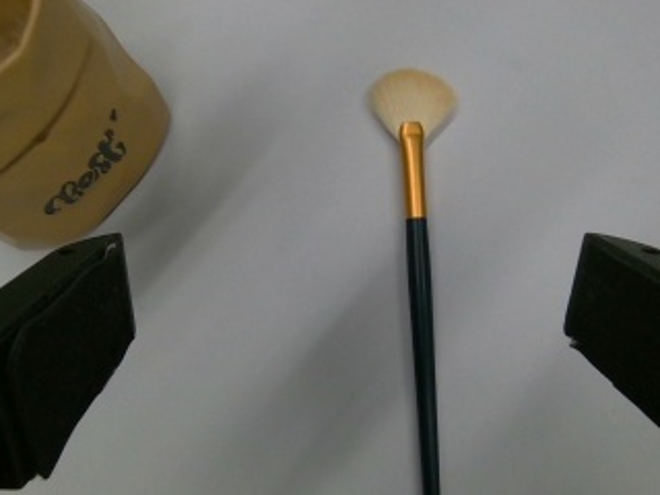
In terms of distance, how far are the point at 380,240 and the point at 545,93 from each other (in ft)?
0.27

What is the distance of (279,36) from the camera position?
0.563ft

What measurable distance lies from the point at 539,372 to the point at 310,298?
0.08 meters

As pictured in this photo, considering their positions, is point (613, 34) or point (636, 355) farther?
point (613, 34)

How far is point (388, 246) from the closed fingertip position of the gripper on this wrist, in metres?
0.05

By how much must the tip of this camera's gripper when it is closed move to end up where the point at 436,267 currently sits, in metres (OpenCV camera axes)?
(0.030, 0.005, 0.046)

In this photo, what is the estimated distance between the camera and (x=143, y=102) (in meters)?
0.15

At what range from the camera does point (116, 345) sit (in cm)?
8.6

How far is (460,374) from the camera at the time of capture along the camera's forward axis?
15.3 cm

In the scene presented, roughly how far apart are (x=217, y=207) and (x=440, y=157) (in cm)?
8.3

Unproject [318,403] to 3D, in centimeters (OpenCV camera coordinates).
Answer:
(-0.4, 5.3, 15.3)

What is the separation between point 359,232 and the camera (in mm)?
161

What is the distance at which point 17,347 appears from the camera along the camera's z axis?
0.194ft

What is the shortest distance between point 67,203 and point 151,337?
5.4 centimetres

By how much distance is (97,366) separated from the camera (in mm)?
79

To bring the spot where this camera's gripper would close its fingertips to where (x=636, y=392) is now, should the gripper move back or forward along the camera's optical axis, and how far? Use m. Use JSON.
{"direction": "back", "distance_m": 0.048}

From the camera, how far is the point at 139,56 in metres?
0.17

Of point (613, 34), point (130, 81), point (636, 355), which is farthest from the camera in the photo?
point (613, 34)

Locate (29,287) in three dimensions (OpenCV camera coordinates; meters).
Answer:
(-0.048, 0.006, 0.070)

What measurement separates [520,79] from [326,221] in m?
0.09

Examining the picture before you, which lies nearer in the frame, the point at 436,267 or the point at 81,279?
the point at 81,279

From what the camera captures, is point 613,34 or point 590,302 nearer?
point 590,302

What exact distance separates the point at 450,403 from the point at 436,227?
6.0 centimetres

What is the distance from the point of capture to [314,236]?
16.1 centimetres

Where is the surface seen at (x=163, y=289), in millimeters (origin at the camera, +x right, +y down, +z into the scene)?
(-60, 15, 161)

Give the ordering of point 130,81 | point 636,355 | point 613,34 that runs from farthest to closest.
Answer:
point 613,34 > point 130,81 > point 636,355

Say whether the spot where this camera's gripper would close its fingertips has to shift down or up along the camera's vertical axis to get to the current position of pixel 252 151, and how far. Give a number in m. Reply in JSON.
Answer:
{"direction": "up", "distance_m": 0.038}
